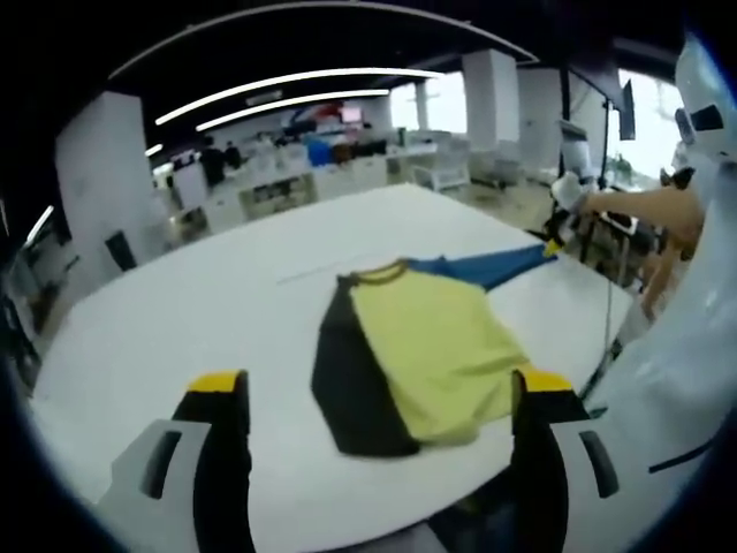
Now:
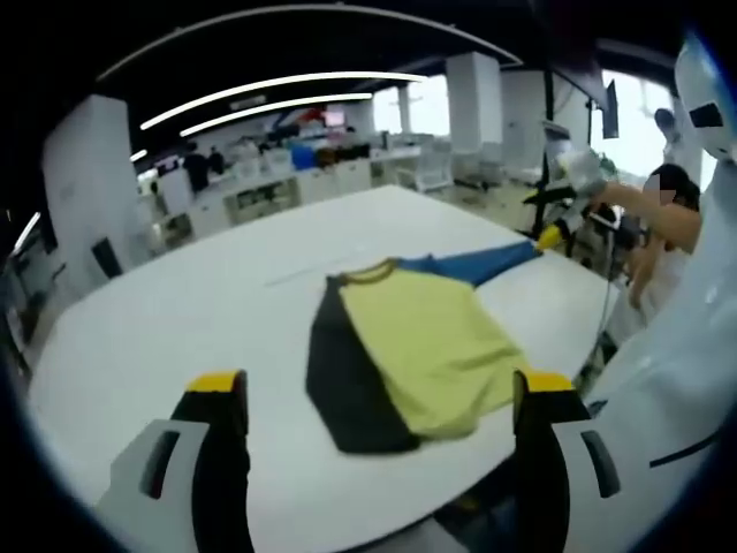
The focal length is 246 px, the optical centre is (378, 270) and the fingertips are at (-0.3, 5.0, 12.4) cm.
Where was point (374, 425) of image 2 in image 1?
[376, 429]
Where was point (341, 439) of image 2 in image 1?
[343, 441]
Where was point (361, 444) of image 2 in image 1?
[362, 447]
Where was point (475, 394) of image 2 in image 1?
[478, 401]
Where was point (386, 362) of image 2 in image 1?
[391, 365]
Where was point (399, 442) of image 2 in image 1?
[400, 447]
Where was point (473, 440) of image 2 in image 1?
[475, 447]
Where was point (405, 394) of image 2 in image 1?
[409, 399]
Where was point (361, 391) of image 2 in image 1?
[364, 394]
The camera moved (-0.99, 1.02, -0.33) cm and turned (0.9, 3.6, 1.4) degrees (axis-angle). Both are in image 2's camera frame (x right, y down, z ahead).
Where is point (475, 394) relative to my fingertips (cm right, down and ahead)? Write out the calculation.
In image 1: (478, 401)
Lens distortion: too large to triangulate
Estimated depth ~ 29.1 cm
Right of the camera ~ 13.4 cm
Down from the camera ~ 17.2 cm
From the fingertips = (right, down, depth) - fingertips = (13.4, 17.2, 29.1) - (-0.3, 5.0, 12.4) = (13.7, 12.2, 16.7) cm
Is that point where the fingertips would close? no
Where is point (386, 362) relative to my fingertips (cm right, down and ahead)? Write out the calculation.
In image 1: (391, 365)
Lens distortion: small
With the camera's turn undone = (391, 365) rotated by (-0.9, -3.6, -1.4) degrees = (378, 369)
Parallax in x = 378 - 386 = -8 px, too small to triangulate
Estimated depth ~ 35.8 cm
Right of the camera ~ 1.2 cm
Down from the camera ~ 14.0 cm
From the fingertips = (right, down, depth) - fingertips = (1.2, 14.0, 35.8) - (-0.3, 5.0, 12.4) = (1.5, 9.0, 23.4) cm
Is that point where the fingertips would close? no
